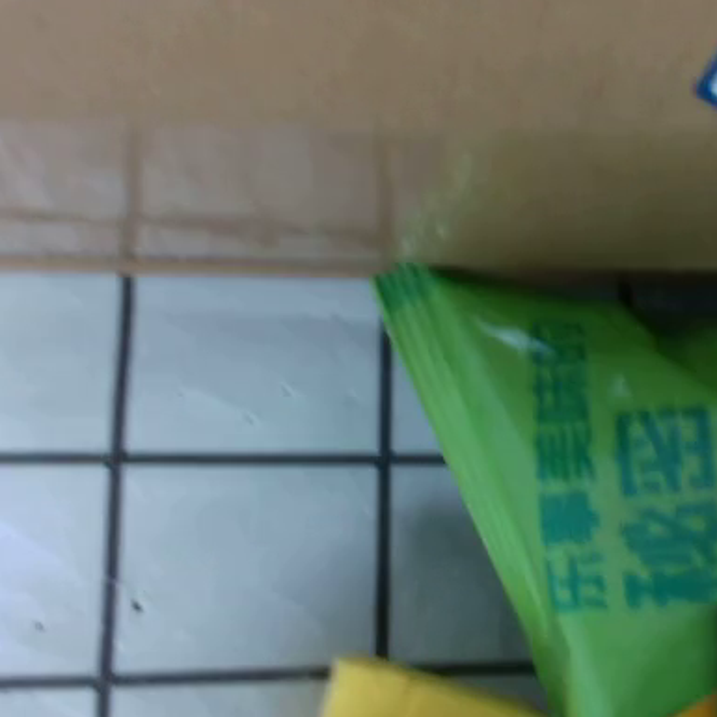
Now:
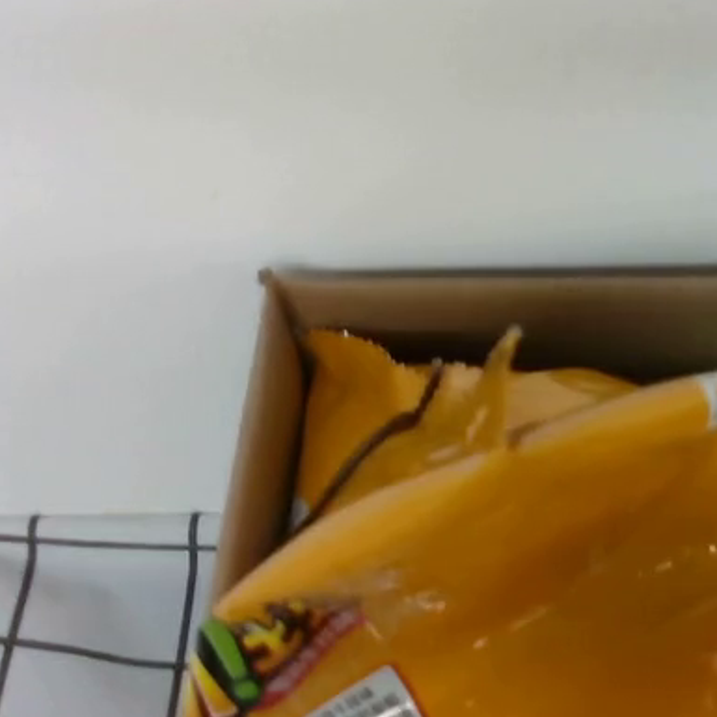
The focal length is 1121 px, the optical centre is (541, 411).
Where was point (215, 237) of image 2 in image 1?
out of view
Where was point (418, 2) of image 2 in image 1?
out of view
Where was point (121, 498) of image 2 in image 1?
out of view
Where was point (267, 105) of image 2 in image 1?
out of view
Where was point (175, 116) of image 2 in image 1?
out of view
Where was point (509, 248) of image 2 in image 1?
out of view
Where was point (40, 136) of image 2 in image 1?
out of view
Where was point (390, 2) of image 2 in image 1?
out of view
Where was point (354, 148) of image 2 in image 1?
out of view
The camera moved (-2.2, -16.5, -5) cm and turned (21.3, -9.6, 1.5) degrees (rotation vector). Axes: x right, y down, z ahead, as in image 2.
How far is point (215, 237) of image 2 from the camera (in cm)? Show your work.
In image 1: out of view, so can't triangulate
Depth by eye: about 27.1 cm
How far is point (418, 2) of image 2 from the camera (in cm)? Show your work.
In image 1: out of view, so can't triangulate
Depth by eye: about 21.9 cm
